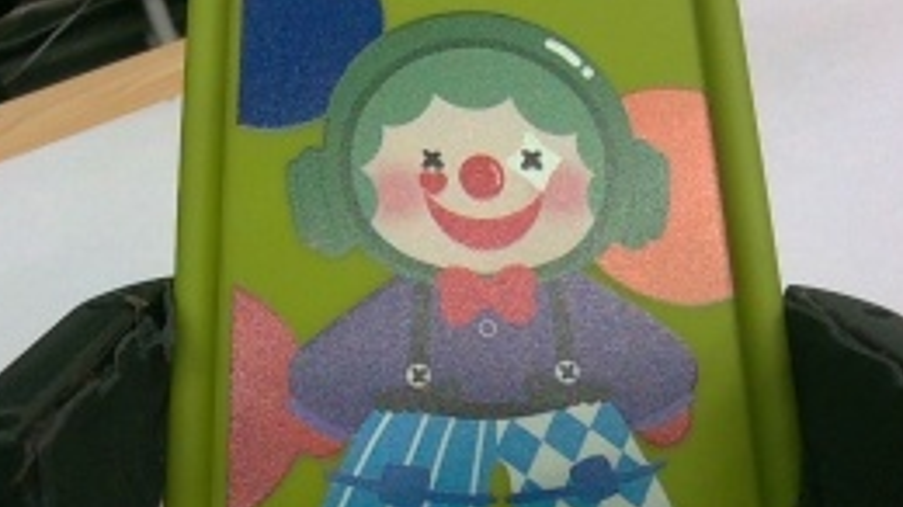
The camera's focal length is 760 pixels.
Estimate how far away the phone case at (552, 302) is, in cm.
8.5
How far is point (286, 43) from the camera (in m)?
0.091
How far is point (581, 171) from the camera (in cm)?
8.8
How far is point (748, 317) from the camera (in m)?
0.085
